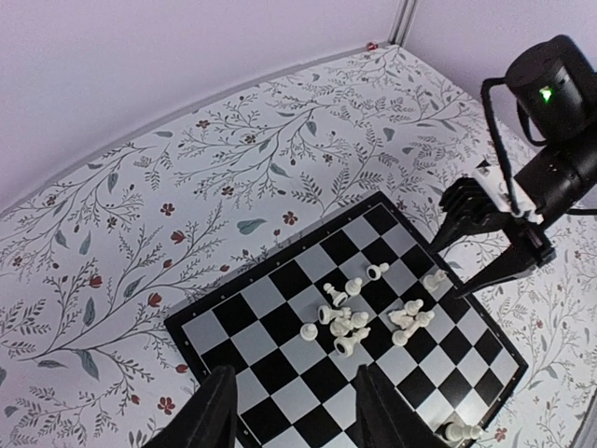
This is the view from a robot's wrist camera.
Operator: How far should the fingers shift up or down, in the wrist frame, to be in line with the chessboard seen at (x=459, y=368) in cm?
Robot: Down: 16.3 centimetres.
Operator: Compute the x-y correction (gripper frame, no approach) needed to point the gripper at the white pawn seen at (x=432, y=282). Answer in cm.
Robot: Right: 14.3 centimetres, down: 10.7 centimetres.
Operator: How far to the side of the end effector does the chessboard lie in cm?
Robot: Right: 16.4 centimetres.
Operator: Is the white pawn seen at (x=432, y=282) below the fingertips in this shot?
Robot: No.
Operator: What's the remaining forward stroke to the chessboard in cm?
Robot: Approx. 11.6 centimetres.
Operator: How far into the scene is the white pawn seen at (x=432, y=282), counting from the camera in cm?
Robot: Approx. 31.1 centimetres.
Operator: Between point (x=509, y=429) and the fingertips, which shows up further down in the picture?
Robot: Point (x=509, y=429).
